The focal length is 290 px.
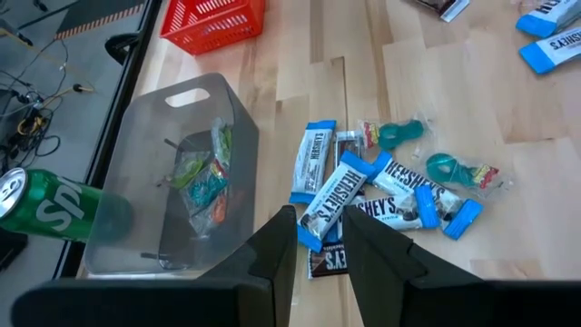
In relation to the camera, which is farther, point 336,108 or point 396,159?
point 336,108

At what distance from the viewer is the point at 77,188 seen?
31.8 centimetres

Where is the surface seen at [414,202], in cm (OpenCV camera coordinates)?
(9.9, 2.9, 23.9)

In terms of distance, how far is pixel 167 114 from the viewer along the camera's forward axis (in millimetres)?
360

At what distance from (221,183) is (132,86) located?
11.75 inches

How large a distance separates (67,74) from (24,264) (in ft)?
5.460

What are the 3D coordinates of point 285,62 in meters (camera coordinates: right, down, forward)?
(-0.010, -0.136, 0.383)

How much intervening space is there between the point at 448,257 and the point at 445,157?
0.083 meters

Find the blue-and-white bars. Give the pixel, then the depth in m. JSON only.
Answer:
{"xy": [338, 185], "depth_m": 0.268}

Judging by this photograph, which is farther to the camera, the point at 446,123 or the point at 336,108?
the point at 336,108

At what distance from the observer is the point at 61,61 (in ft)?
9.064

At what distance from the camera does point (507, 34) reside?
28.1cm

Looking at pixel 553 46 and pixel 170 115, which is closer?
pixel 553 46

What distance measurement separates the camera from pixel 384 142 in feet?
0.916

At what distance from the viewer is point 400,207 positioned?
0.790 ft

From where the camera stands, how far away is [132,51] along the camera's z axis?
0.510 m

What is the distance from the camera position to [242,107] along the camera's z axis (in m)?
0.321

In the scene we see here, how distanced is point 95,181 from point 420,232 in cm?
42.5
